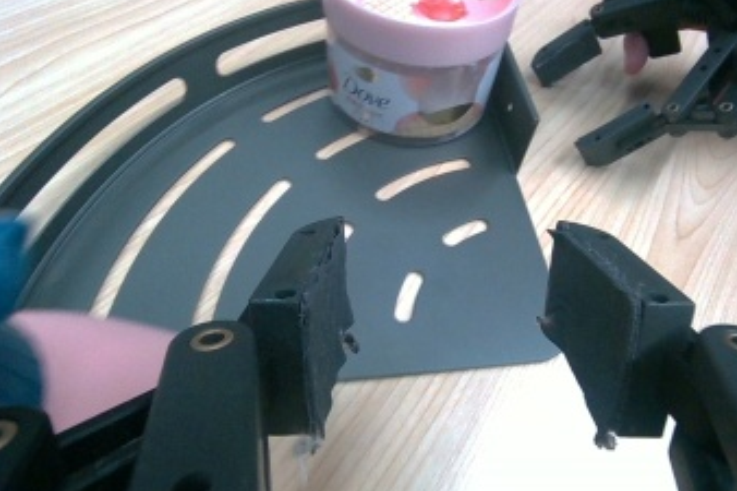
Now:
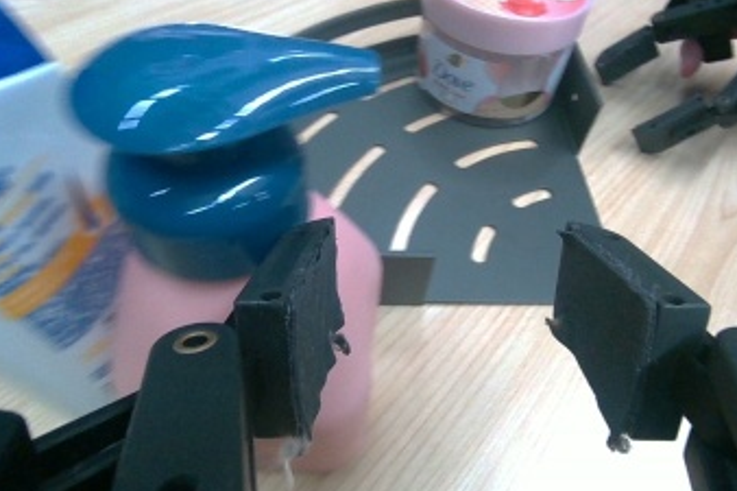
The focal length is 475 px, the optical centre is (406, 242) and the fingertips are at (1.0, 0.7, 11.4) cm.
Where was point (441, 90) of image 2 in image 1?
[354, 108]
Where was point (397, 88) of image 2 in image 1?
[307, 105]
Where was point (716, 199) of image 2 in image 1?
[670, 216]
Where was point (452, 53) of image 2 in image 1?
[361, 66]
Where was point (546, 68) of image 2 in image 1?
[473, 78]
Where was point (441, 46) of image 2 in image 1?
[348, 58]
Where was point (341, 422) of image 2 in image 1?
out of view
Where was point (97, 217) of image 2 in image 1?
out of view
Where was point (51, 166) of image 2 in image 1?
out of view
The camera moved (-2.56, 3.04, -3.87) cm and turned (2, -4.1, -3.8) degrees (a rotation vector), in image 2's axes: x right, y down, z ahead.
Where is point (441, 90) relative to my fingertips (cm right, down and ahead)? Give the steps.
Match in image 1: (354, 108)
Lens distortion: small
With the camera's turn undone = (354, 108) rotated by (-2, 4.1, 3.8) degrees = (397, 124)
Shift in x = 397 - 441 = -44 px
Pixels from centre = 397 - 406 = -9 px
Depth = (focal length * move right - pixels from centre * move ahead) / shift = (475 * (-2.56) - (-9) * (-3.87)) / (-44) = (-1216 - 34.83) / (-44) = -1250.83 / (-44) = 28.4 cm
Right of the camera = (x - centre x) * depth / focal length = (441 - 406) * 28.4 / 475 = 2.1 cm
Down from the camera = (y - centre y) * depth / focal length = (90 - 242) * 28.4 / 475 = -9.1 cm
Offset = (right, down, depth) - fingertips = (2.1, -9.1, 28.4) - (1.0, 0.7, 11.4) = (1.1, -9.8, 17.0) cm
Would closing now pinch that exact spot? no
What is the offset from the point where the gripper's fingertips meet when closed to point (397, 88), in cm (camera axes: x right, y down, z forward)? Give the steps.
Match in image 1: (307, 105)
Lens distortion: small
With the camera's turn undone = (307, 105) rotated by (-2, 4.1, 3.8) degrees = (351, 119)
Shift in x = 351 - 397 = -46 px
Pixels from centre = 351 - 406 = -55 px
Depth = (focal length * move right - pixels from centre * move ahead) / shift = (475 * (-2.56) - (-55) * (-3.87)) / (-46) = (-1216 - 212.85) / (-46) = -1428.85 / (-46) = 31.1 cm
Right of the camera = (x - centre x) * depth / focal length = (397 - 406) * 31.1 / 475 = -0.6 cm
Down from the camera = (y - centre y) * depth / focal length = (88 - 242) * 31.1 / 475 = -10.1 cm
Offset = (right, down, depth) - fingertips = (-0.6, -10.1, 31.1) - (1.0, 0.7, 11.4) = (-1.6, -10.8, 19.7) cm
Would closing now pinch that exact spot? no
